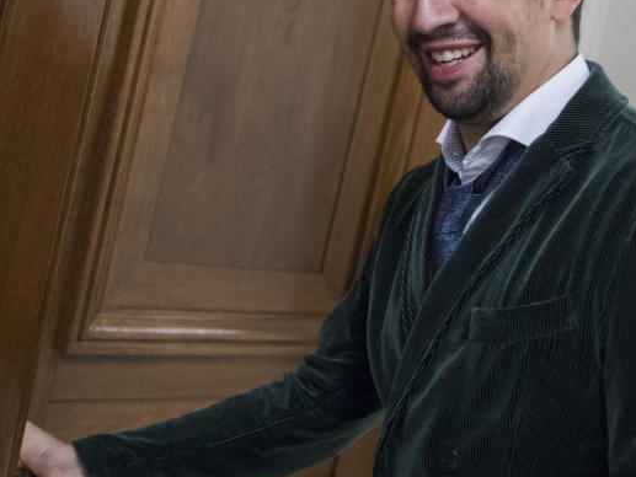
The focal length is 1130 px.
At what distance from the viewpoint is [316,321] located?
5.34 feet

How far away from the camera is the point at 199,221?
146 cm

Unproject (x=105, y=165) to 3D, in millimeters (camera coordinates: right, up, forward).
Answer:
(-248, 86, 1330)

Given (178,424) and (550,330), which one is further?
(178,424)

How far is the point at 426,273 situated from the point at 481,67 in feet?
0.76

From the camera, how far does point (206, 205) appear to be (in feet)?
4.79

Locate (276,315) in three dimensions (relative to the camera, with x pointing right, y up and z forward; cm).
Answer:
(-6, -11, 158)

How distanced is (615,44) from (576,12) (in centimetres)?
57

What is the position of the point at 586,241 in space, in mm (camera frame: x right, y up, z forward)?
(256, -3, 1064)

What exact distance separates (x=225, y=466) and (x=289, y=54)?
53 cm

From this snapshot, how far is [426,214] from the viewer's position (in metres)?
1.27

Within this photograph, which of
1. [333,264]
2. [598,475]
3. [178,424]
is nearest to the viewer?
[598,475]

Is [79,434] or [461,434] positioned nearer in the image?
[461,434]

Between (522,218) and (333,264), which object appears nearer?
(522,218)

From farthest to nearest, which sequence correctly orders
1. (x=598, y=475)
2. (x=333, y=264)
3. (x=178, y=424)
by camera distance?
(x=333, y=264) → (x=178, y=424) → (x=598, y=475)

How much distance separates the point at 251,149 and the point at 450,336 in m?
0.47

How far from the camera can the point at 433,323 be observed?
1.14 meters

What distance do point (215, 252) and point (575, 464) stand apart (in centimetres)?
61

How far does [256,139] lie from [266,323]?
10.2 inches

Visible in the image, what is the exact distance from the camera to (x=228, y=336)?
1.51 m

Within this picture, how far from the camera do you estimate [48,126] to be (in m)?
1.18

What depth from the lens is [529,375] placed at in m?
1.06

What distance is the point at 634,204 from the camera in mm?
1041
